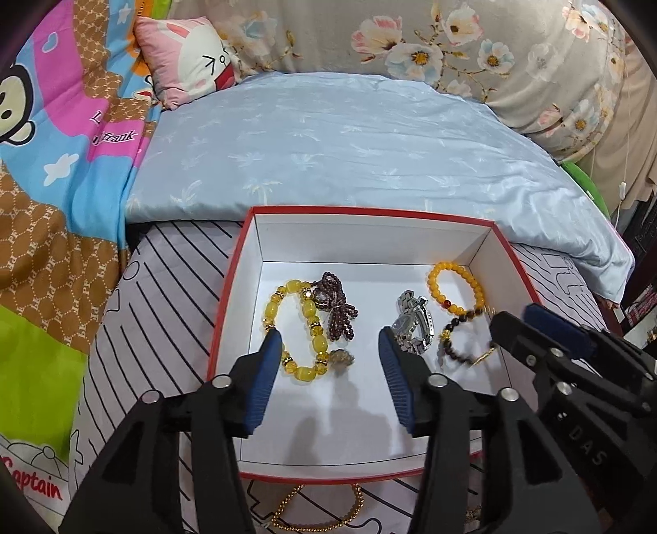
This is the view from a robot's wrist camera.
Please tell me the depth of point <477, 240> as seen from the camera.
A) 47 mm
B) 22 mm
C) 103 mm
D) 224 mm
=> D) 224 mm
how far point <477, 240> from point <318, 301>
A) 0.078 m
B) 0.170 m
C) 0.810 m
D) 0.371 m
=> B) 0.170 m
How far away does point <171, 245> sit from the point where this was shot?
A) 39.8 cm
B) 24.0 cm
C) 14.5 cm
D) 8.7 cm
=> B) 24.0 cm
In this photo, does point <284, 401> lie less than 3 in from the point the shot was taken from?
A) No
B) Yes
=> A) No
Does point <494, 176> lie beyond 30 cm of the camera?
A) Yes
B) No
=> A) Yes
